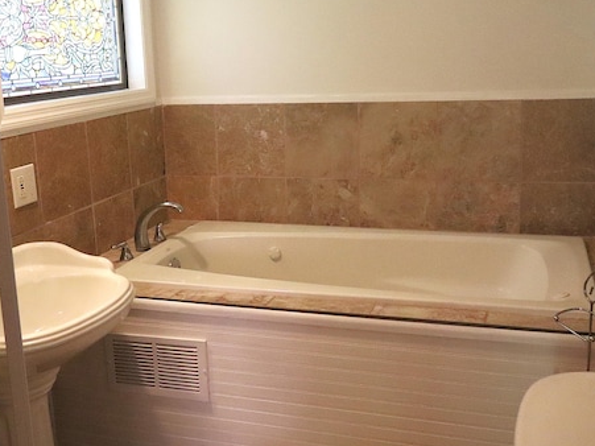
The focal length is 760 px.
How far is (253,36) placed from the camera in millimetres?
3072

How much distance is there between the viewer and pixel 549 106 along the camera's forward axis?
2.84m

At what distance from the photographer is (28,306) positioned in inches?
79.8

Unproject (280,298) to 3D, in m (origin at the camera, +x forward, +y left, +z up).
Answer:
(2.32, 0.05, -0.23)

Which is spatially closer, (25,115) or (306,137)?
(25,115)

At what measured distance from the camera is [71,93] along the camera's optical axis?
2.74 m

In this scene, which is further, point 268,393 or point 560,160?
point 560,160

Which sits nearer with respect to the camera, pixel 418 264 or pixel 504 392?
pixel 504 392

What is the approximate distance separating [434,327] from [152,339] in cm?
88

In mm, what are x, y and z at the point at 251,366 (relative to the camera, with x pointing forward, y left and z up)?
(2317, 142, -438)

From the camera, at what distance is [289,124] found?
3.11m

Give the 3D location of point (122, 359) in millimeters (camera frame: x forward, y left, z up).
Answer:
(2414, 566, -440)

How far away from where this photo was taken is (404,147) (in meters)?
3.01

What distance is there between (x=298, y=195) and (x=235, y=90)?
52 cm

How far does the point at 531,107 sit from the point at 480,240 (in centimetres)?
53

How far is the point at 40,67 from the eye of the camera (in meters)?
2.57

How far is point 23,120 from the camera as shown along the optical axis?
2.33 metres

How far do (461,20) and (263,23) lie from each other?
778 mm

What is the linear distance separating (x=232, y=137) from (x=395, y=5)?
0.85m

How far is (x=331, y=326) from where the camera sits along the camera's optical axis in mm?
2223

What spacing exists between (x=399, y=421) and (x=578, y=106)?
1374mm
